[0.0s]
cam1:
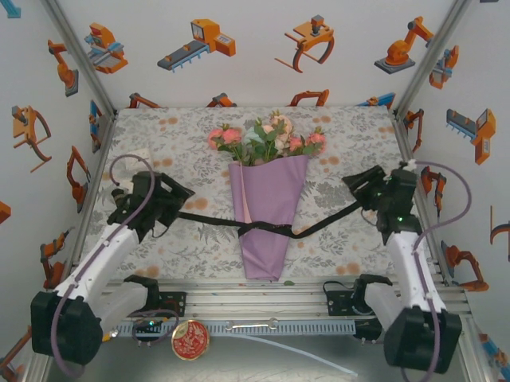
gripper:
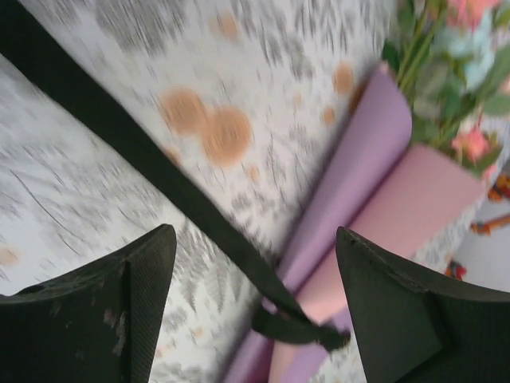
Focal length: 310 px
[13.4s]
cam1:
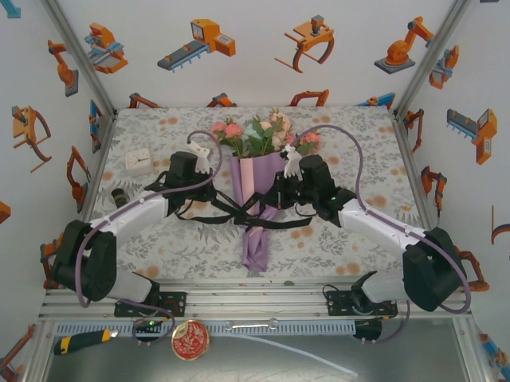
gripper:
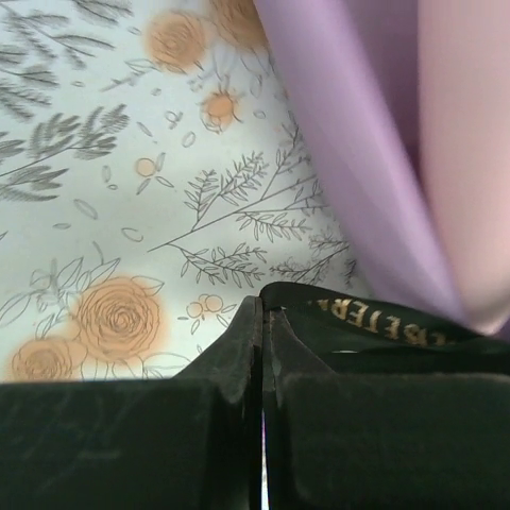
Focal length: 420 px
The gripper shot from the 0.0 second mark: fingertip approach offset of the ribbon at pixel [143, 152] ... 3 in
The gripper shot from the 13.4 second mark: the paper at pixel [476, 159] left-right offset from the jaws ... right 3 in
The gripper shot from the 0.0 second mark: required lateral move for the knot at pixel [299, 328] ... right
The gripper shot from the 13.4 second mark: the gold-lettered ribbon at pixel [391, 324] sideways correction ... right 2 in
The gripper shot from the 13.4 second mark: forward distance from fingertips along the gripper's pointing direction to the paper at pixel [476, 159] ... 2 in
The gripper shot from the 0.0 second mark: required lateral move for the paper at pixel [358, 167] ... right
